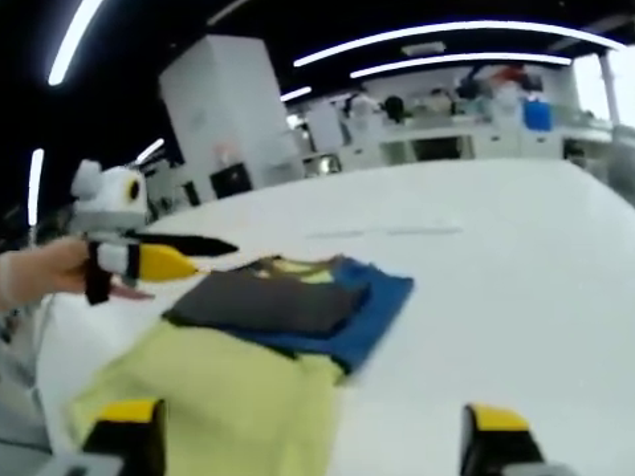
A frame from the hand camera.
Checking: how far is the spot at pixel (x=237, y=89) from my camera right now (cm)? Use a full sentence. Relative to the camera, the spot at pixel (x=237, y=89) sits at a depth of 264.1 cm.
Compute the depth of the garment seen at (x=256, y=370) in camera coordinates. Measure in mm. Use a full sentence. The estimated depth of the garment seen at (x=256, y=370) from the camera is 236 mm.
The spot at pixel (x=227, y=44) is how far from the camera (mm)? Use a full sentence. Looking through the camera, the spot at pixel (x=227, y=44) is about 2484 mm away.
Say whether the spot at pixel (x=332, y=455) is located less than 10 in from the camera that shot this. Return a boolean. true
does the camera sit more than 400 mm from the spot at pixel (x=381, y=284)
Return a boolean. false
